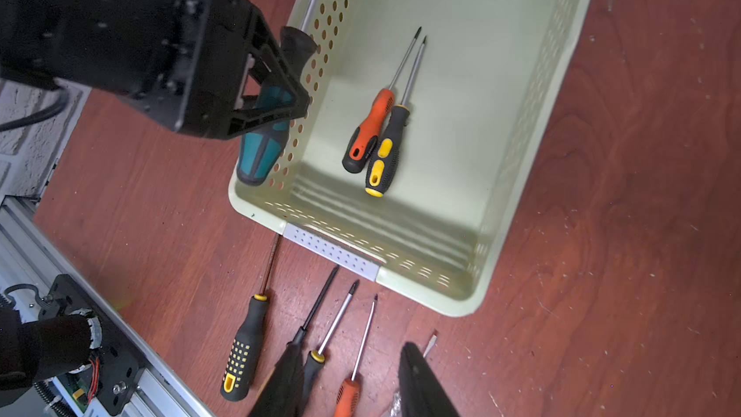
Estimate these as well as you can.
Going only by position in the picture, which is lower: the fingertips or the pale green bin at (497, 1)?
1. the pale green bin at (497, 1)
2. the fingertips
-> 2.
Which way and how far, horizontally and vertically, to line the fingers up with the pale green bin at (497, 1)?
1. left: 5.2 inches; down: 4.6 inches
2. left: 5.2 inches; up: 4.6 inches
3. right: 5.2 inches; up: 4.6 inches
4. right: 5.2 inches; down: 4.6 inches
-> 3.
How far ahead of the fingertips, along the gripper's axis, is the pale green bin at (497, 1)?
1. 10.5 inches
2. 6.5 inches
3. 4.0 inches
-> 1.
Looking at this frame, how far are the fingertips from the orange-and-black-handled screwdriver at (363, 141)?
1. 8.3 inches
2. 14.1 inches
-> 1.
